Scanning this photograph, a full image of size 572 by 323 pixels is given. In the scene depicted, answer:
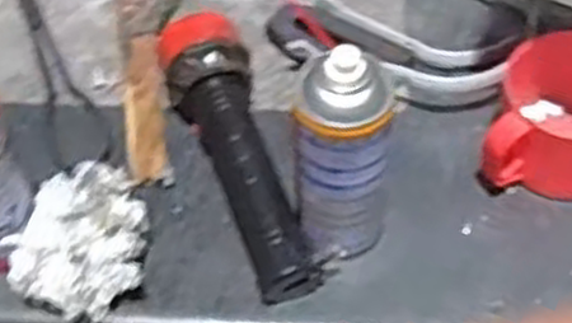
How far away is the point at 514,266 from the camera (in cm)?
68.4

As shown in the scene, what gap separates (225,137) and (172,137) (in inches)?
2.41

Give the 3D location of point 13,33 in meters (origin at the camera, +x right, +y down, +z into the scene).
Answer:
(-0.247, -0.116, 0.847)

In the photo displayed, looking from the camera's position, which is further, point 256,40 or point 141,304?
point 256,40

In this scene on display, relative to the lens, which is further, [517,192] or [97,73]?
[97,73]

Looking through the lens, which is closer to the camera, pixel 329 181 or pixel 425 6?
pixel 329 181

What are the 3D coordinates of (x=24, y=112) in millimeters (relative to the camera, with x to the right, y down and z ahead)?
(-219, -41, 785)

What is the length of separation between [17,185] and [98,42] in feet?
0.731

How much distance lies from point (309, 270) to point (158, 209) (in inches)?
5.41

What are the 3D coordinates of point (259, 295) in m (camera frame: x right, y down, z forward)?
(-0.019, 0.096, 0.682)

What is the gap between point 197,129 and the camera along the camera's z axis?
2.523 feet

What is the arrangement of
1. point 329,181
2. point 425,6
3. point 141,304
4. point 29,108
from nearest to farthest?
point 329,181, point 141,304, point 29,108, point 425,6

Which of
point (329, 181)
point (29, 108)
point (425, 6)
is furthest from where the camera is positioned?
point (425, 6)

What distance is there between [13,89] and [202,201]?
0.674 ft

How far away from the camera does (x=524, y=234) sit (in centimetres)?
70.2

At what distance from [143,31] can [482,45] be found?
11.70 inches

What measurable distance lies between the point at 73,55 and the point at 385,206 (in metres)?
0.312

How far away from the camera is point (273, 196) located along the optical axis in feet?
2.237

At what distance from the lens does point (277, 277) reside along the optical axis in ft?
2.125

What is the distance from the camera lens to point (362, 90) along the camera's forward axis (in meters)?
0.580

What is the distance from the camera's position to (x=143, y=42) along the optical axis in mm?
827

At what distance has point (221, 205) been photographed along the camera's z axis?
2.393 ft

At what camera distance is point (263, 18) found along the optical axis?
84.6 cm
